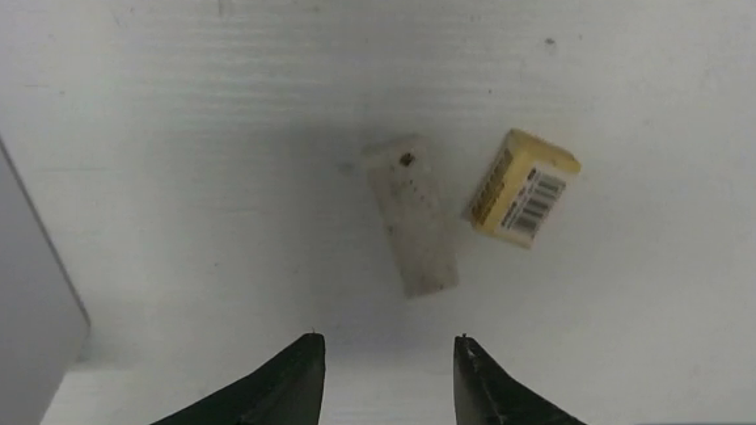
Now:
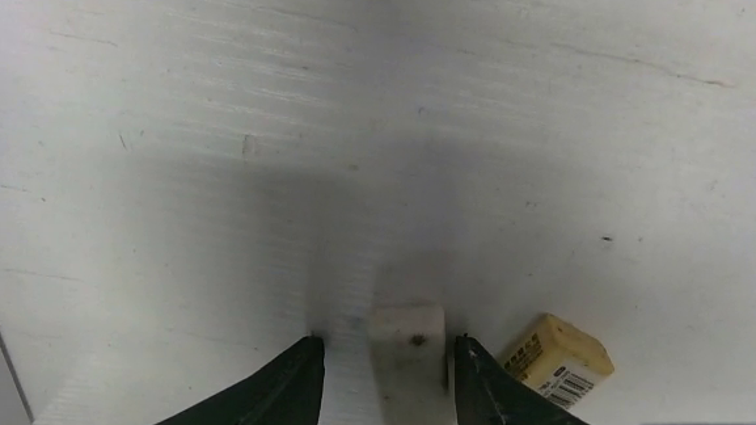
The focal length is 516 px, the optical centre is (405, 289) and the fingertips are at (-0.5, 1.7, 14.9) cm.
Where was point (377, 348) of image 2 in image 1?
[372, 175]
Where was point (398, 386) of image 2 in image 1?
[399, 214]
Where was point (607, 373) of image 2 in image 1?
[575, 170]
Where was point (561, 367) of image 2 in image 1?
[532, 170]
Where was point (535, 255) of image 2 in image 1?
[490, 70]
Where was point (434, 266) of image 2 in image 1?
[406, 98]
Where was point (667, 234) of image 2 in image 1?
[603, 27]
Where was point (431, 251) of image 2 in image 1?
[401, 82]
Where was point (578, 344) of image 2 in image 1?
[545, 150]
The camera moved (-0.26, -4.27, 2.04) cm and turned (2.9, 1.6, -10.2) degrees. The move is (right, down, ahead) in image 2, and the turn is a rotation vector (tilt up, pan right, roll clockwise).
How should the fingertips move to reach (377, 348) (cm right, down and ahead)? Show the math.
In image 1: (372, 175)
Lens distortion: small
With the camera's turn undone = (372, 175) rotated by (-2.9, -1.6, 10.2) degrees = (376, 197)
Parallax in y = 197 − 348 = -151 px
Pixels from centre = 197 − 289 = -92 px
Depth = (focal length × move down − pixels from centre × move ahead) / parallax = (516 × (-4.27) − (-92) × 2.04) / (-151) = (-2203.32 − (-187.68)) / (-151) = -2015.64 / (-151) = 13.3 cm
Right of the camera = (x − centre x) × depth / focal length = (377 − 405) × 13.3 / 516 = -0.7 cm
Down from the camera = (y − centre y) × depth / focal length = (348 − 289) × 13.3 / 516 = 1.5 cm
From the fingertips = (right, down, depth) − fingertips = (-0.7, 1.5, 13.3) − (-0.5, 1.7, 14.9) = (-0.2, -0.2, -1.6) cm
Is that point where the fingertips would close? maybe
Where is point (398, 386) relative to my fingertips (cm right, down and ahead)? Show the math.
In image 1: (399, 214)
Lens distortion: small
With the camera's turn undone = (399, 214) rotated by (-2.9, -1.6, 10.2) degrees = (396, 239)
Parallax in y = 239 − 386 = -147 px
Pixels from centre = 239 − 289 = -50 px
Depth = (focal length × move down − pixels from centre × move ahead) / parallax = (516 × (-4.27) − (-50) × 2.04) / (-147) = (-2203.32 − (-102)) / (-147) = -2101.32 / (-147) = 14.3 cm
Right of the camera = (x − centre x) × depth / focal length = (398 − 405) × 14.3 / 516 = -0.2 cm
Down from the camera = (y − centre y) × depth / focal length = (386 − 289) × 14.3 / 516 = 2.7 cm
From the fingertips = (right, down, depth) − fingertips = (-0.2, 2.7, 14.3) − (-0.5, 1.7, 14.9) = (0.3, 1.0, -0.6) cm
Is that point where the fingertips would close? yes
